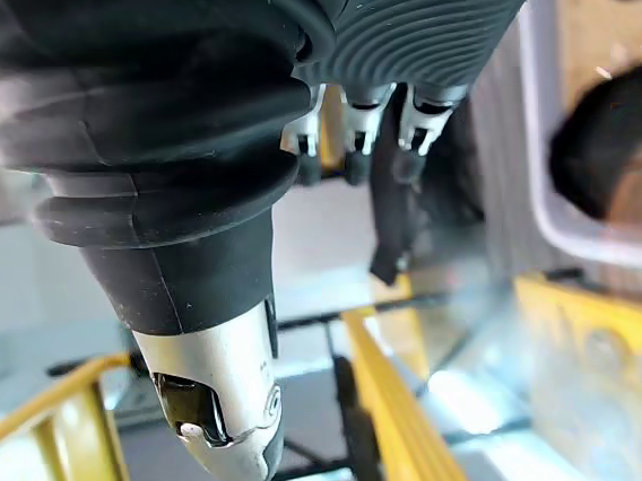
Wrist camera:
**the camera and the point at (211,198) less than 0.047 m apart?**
No

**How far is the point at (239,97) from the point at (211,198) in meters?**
0.018

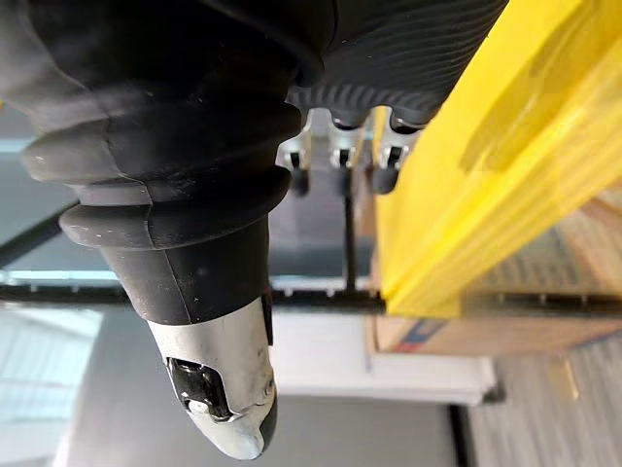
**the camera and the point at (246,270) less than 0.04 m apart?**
No

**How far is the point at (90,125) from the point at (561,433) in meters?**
1.299

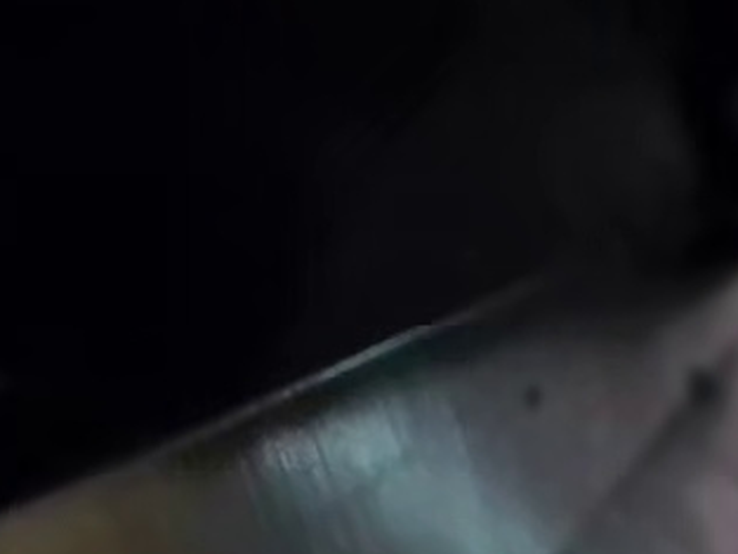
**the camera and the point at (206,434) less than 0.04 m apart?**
No

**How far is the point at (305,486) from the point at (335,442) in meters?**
0.006

